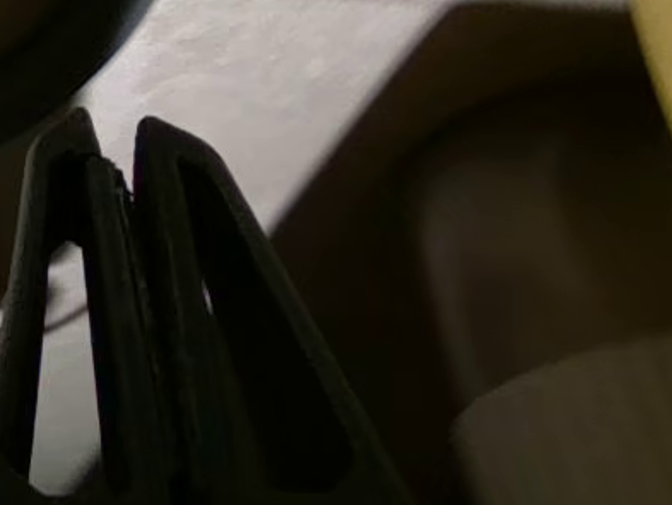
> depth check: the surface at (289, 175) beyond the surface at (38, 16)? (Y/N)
Y
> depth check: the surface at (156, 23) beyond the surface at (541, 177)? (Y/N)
N
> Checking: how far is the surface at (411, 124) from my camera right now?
44.6 cm
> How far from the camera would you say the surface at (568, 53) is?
42.8 cm
